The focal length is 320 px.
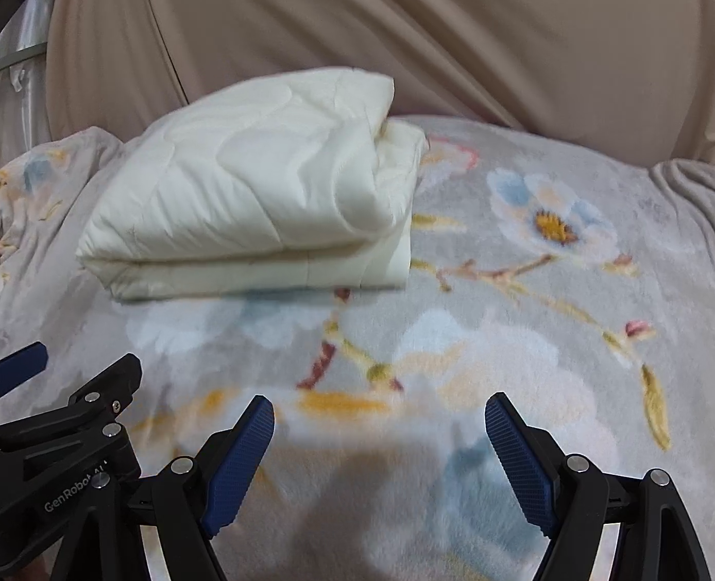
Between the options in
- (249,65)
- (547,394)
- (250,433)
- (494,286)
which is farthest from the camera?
(249,65)

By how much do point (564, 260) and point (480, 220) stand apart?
0.092m

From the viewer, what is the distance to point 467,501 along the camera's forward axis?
0.123 meters

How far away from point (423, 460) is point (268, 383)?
9.7 centimetres

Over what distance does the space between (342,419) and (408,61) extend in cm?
50.8

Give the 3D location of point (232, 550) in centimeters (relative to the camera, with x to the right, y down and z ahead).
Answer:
(-6.2, 11.8, 10.4)

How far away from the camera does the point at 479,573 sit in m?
0.094

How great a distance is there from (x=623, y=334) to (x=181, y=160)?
351mm

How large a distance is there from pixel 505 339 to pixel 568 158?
0.408 metres

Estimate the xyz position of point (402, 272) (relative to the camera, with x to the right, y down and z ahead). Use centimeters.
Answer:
(3.1, -1.3, 22.0)

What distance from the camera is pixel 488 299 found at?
0.224 meters

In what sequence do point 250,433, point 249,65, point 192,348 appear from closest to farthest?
point 250,433
point 192,348
point 249,65

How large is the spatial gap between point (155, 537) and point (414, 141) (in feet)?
1.100

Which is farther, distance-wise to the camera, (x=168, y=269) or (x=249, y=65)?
(x=249, y=65)

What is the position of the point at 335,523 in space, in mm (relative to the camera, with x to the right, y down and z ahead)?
(-12, 106, 118)

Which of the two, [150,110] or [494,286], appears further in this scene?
[150,110]

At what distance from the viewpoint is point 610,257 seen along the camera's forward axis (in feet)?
0.862

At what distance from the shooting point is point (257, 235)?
0.165m

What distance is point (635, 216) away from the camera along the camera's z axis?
31.4cm

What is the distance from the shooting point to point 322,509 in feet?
0.405

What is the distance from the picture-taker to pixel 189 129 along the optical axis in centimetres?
19.9

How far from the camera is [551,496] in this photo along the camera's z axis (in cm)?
5.7

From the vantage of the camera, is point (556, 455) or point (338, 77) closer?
point (556, 455)
